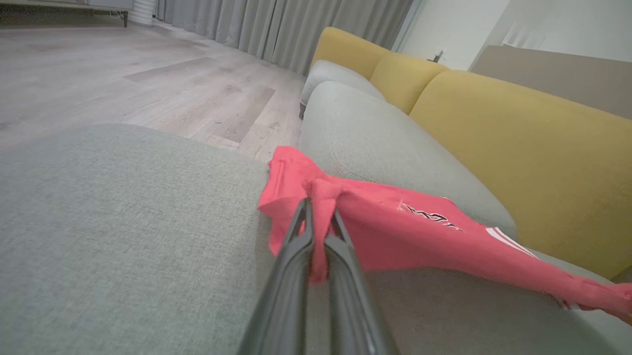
Question: Of the point at 78,227 and the point at 518,303, which is a longer way from the camera?
Answer: The more distant is the point at 518,303.

Question: Can you tell how far the point at 321,19 is from the camera (cm)?
Answer: Close to 299.7 cm.

Question: From this vantage point, how far off is the point at 504,215 (cm)?
Answer: It's about 61.1 cm away.

Question: From the camera's point of view, which is nearer: the point at 523,76 or the point at 566,66?
Answer: The point at 566,66 is closer.

Question: What's the as-the-crow-flies distance from the point at 321,19 to the point at 566,66 (cm)?
Answer: It comes to 279.7 cm.

